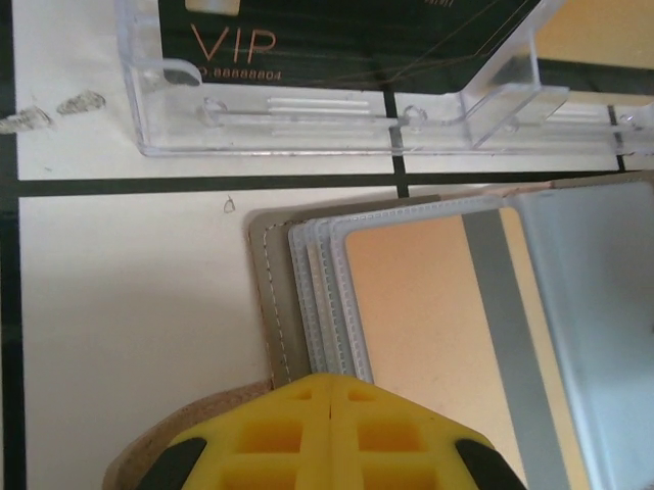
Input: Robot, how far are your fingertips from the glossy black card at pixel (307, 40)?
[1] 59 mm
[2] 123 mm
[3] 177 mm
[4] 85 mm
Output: 4
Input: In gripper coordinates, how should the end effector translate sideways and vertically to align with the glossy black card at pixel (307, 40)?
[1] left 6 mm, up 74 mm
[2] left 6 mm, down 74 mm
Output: 1
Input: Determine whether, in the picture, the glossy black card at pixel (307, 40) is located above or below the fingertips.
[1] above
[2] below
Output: 1
